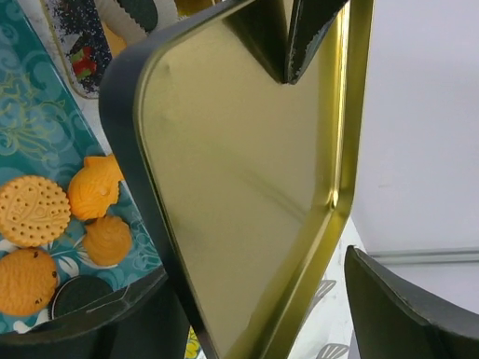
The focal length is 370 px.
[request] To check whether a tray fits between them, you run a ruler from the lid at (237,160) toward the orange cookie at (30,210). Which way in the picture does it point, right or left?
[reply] left
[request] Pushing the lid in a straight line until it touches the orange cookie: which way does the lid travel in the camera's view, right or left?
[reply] left
